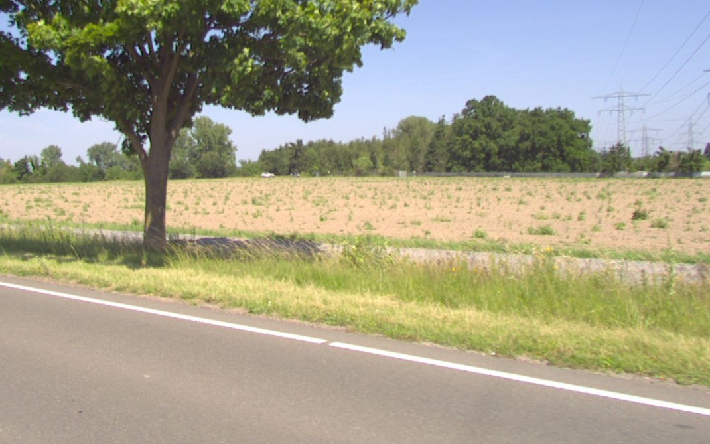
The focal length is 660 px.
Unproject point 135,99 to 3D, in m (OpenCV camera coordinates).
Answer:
(-4.24, -2.28, 12.27)

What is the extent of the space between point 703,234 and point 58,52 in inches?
761

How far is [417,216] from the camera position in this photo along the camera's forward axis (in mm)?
33330

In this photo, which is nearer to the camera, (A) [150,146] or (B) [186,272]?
(B) [186,272]

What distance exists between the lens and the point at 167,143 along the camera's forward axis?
515 inches

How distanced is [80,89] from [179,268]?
15.7 feet

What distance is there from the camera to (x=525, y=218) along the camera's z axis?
101 ft

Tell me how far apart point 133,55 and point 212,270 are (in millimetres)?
5064

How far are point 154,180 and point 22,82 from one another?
4.58 m

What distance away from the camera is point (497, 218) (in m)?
31.3

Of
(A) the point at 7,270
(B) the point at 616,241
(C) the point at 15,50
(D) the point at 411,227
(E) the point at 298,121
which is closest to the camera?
(A) the point at 7,270

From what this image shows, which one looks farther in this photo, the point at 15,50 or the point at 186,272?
the point at 15,50

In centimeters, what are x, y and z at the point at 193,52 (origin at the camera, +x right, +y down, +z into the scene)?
(-334, -340, 1326)

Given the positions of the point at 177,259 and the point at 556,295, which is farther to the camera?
the point at 177,259

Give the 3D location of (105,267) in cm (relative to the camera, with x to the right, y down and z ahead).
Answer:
(-436, 79, 1116)

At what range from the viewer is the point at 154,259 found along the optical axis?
1127 centimetres

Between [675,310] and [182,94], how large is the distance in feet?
33.0

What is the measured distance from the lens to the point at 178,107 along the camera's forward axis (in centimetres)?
1401

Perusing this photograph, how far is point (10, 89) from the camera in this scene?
13.7 metres

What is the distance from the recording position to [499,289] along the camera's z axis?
9097mm

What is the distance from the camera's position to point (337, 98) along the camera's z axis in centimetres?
1551

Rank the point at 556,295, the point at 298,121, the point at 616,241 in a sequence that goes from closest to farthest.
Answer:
the point at 556,295
the point at 298,121
the point at 616,241

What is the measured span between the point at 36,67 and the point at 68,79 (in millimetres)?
1252
